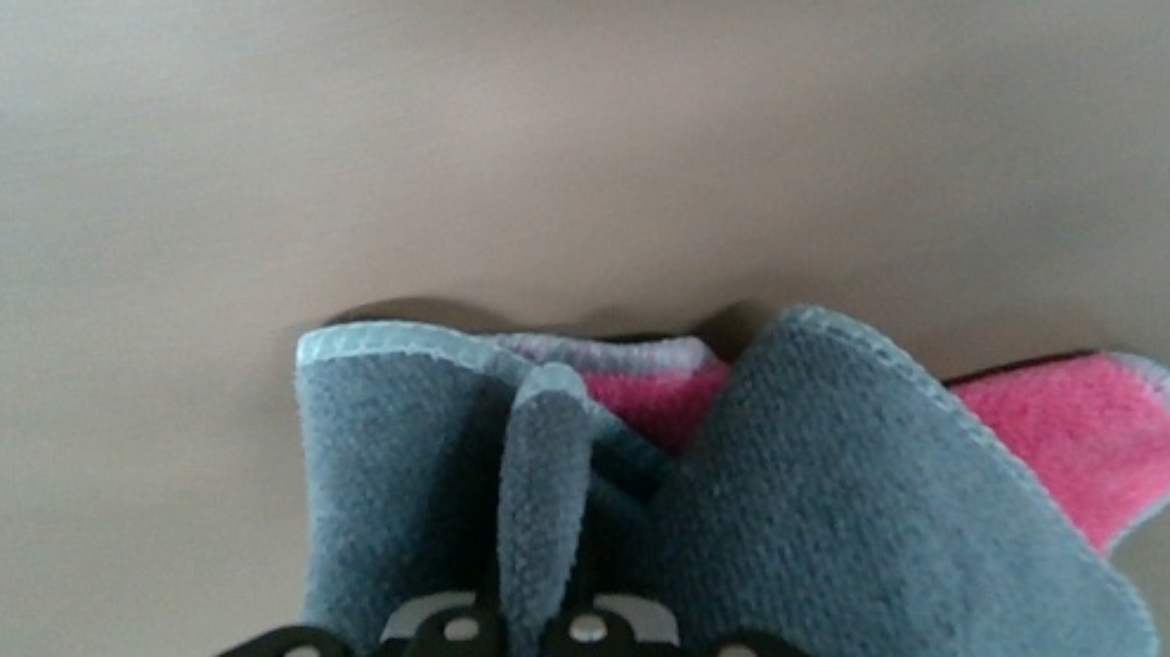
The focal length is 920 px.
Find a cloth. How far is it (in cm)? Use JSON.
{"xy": [840, 509], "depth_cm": 14.9}
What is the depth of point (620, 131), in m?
0.154
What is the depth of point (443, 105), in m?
0.151
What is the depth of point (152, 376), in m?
0.165
